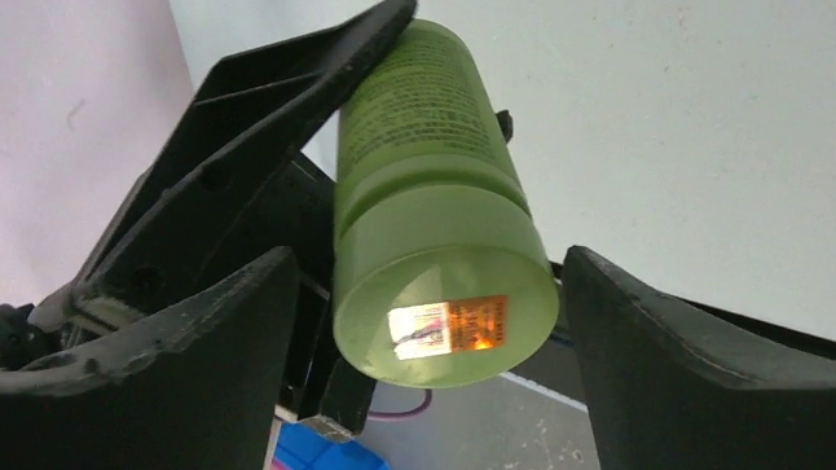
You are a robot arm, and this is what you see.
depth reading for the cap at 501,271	112 mm.
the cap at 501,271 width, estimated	46 mm.
